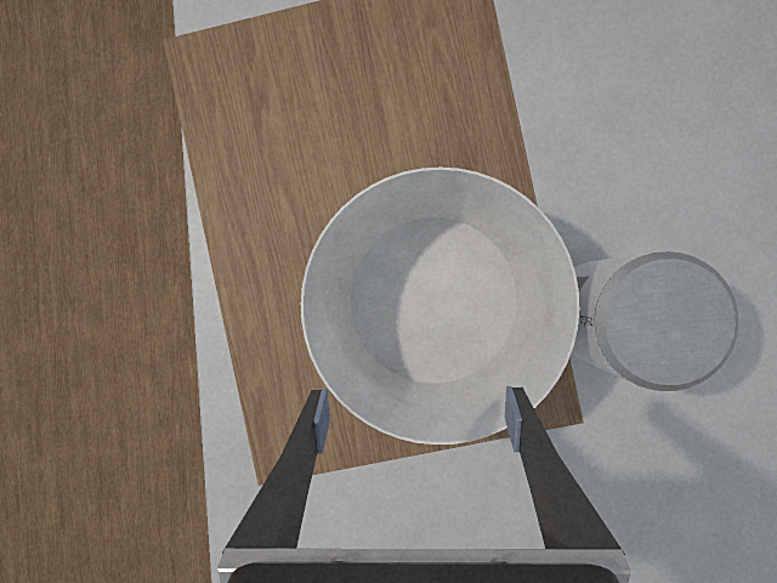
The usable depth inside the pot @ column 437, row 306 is 10 cm.
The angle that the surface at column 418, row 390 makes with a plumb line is 13°.
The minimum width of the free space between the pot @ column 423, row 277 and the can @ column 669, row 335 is 1 cm.
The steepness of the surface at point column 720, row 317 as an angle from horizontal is 0°.
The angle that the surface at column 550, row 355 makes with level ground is 88°.
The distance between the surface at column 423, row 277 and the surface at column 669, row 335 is 17 cm.
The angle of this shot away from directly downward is 4°.
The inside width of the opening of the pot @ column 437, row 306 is 15 cm.
